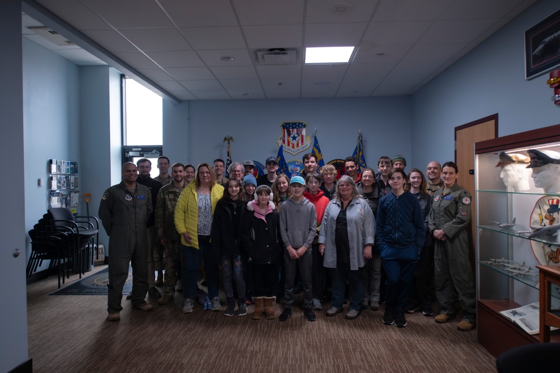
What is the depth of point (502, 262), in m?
2.801
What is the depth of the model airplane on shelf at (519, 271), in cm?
254.1
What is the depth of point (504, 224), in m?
2.721
